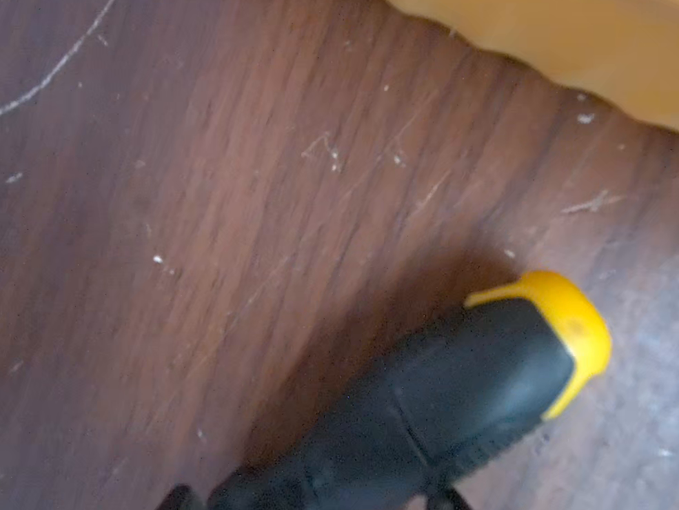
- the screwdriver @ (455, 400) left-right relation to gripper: right
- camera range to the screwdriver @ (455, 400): 0.081 metres
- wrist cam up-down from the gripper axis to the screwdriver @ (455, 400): up by 0.026 metres
